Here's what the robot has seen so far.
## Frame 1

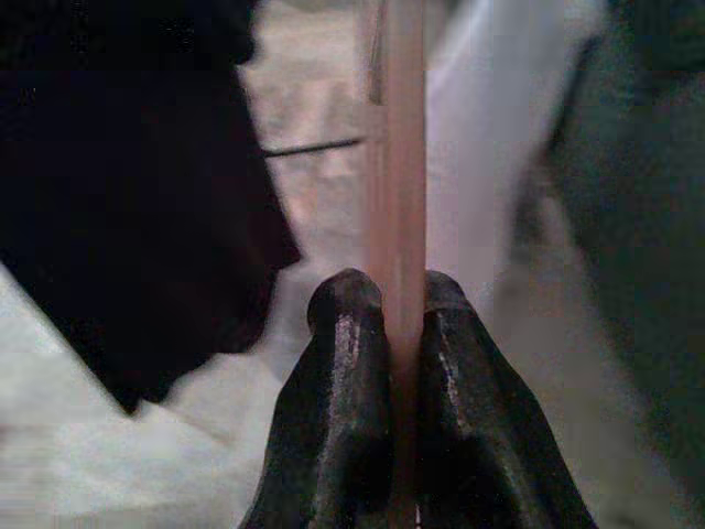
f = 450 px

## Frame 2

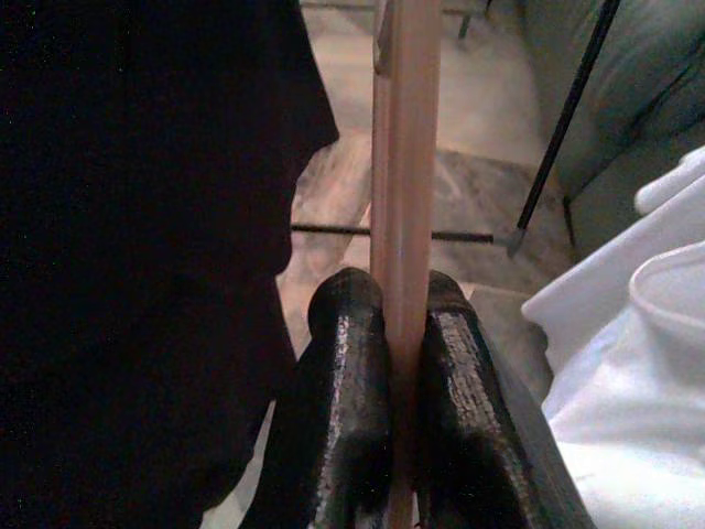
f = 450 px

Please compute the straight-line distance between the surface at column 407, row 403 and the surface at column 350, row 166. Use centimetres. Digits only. 93
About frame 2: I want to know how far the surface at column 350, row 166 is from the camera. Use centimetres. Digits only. 97
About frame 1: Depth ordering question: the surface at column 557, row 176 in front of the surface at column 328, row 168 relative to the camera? Yes
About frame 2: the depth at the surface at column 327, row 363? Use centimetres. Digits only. 6
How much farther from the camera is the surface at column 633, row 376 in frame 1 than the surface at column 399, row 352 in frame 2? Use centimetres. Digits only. 69
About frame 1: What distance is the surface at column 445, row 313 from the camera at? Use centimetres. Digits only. 7
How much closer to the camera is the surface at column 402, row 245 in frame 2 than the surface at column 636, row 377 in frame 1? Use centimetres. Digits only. 68
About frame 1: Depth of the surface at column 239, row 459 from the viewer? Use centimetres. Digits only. 74
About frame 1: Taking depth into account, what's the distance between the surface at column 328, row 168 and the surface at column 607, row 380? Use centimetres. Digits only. 72
